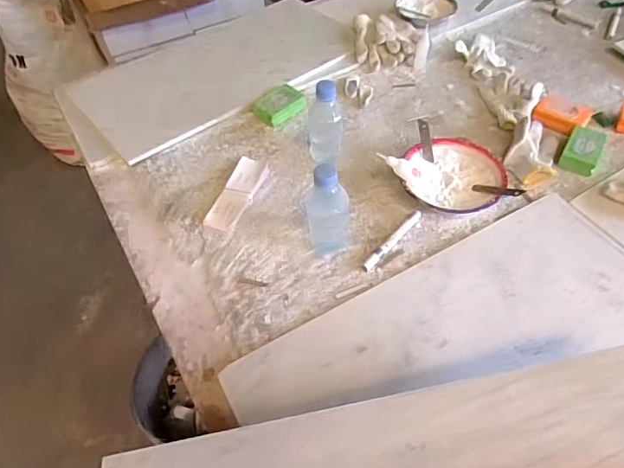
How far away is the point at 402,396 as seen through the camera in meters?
0.52

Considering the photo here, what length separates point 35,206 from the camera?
6.458ft

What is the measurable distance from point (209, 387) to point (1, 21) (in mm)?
1762

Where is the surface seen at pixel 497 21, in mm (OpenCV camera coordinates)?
(461, -529, 1185)

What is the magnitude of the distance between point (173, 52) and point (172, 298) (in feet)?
2.23

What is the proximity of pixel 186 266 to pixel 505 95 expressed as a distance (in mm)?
722

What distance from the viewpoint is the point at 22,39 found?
182.6 centimetres

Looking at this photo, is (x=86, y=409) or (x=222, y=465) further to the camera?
(x=86, y=409)

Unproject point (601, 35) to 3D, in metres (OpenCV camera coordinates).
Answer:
(0.708, -0.487, 1.154)

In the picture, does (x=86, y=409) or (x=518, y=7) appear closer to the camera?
(x=518, y=7)

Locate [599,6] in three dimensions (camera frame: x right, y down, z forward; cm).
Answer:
(75.5, -59.8, 123.6)

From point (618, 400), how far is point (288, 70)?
0.91 metres

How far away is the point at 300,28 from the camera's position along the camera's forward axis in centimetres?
119.5

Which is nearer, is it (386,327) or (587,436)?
(587,436)

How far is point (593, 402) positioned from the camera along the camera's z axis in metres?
0.49

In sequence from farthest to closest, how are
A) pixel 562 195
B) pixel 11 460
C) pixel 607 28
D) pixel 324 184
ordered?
1. pixel 11 460
2. pixel 607 28
3. pixel 562 195
4. pixel 324 184

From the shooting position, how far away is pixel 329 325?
0.68 meters

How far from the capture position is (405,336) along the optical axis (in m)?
0.66

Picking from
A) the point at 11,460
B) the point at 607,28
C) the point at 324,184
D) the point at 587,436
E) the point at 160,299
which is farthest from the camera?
the point at 11,460

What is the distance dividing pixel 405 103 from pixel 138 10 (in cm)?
123.3

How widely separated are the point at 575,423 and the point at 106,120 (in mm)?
874

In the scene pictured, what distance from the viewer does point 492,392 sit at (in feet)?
1.70

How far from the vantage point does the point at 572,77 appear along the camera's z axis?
1.05m
